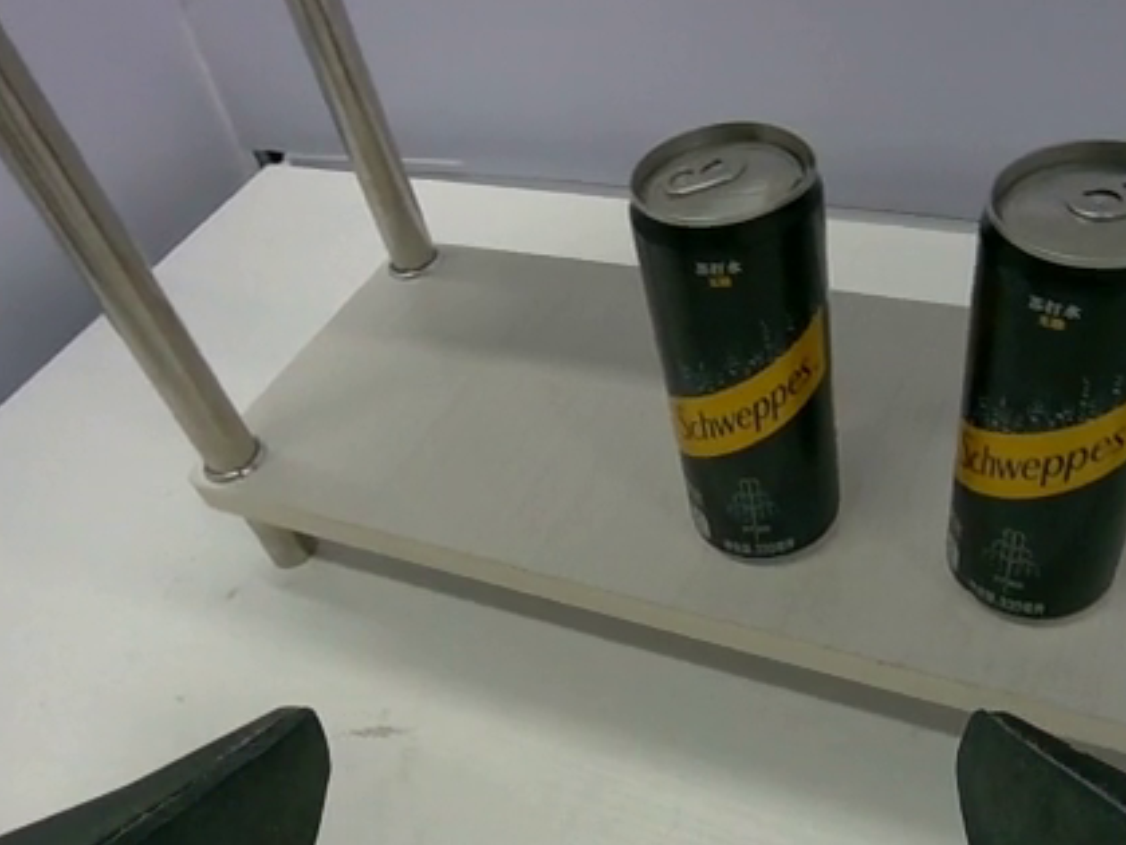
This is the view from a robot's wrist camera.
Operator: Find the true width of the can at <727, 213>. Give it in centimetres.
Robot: Approx. 5.3 centimeters.
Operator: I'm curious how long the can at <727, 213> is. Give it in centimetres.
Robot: Approx. 14.7 centimeters.
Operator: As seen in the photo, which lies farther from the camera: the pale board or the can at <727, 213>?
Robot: The pale board.
